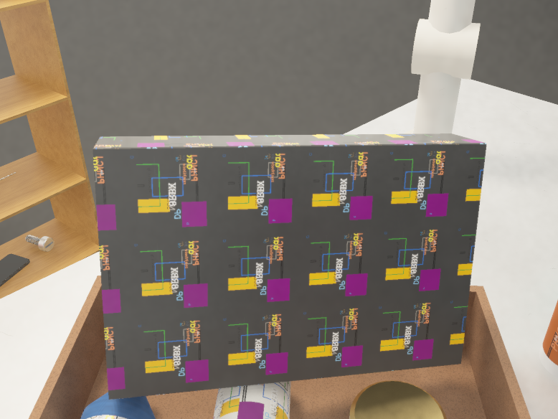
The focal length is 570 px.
(1) What's the depth to pixel [532, 309], in centimeters? Round it. Write numbers in words.
Solution: sixty-six centimetres
(2) From where this photo was taken, how far away is the box @ [282, 256], in centimeters? Round it. Write numbers in words.
Solution: forty-five centimetres
(3) Need depth of pixel [432, 279] from the camera. Measure in centimeters. Round it. Write numbers in words.
Solution: forty-nine centimetres
(4) camera to pixel [195, 179] distance pls
Measure in centimeters. Round it. Write numbers in words.
Solution: forty-two centimetres
(5) How far off is pixel [280, 131] from whoever took this picture, in centimeters? Round it. Write numbers in words.
Solution: two hundred fifty-two centimetres
